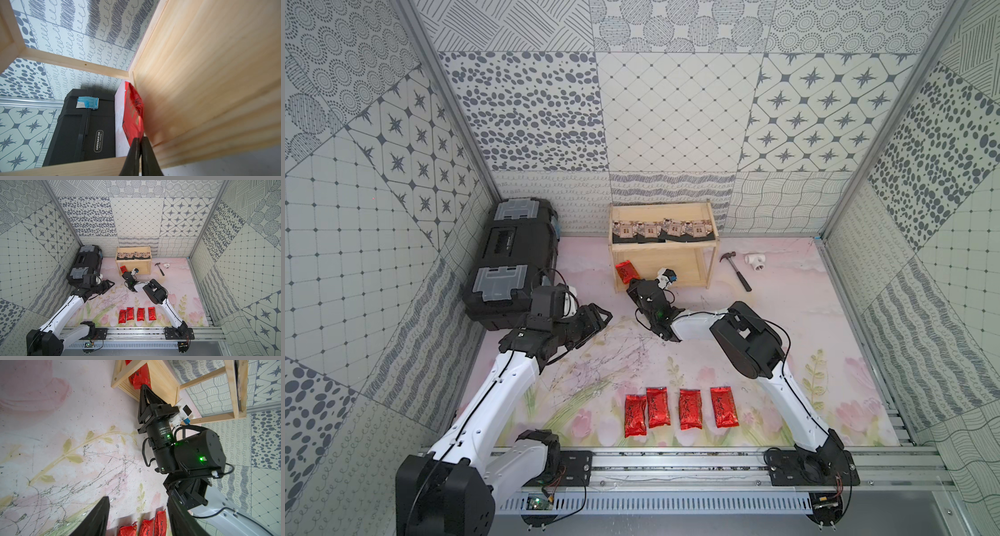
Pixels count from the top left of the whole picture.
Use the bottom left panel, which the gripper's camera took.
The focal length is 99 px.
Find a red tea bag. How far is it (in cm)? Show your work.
Pixel: (139, 378)
Edges: (128, 378), (149, 376)
Apparent span = sqrt((149 - 128)^2 + (378 - 376)^2) = 21 px
Physical span ≈ 5.6 cm
Depth = focal length * physical span / apparent span = 99 * 5.6 / 21 = 26.4 cm
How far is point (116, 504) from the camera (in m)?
0.259
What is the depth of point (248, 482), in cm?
57.0
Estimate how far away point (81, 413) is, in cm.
20.1
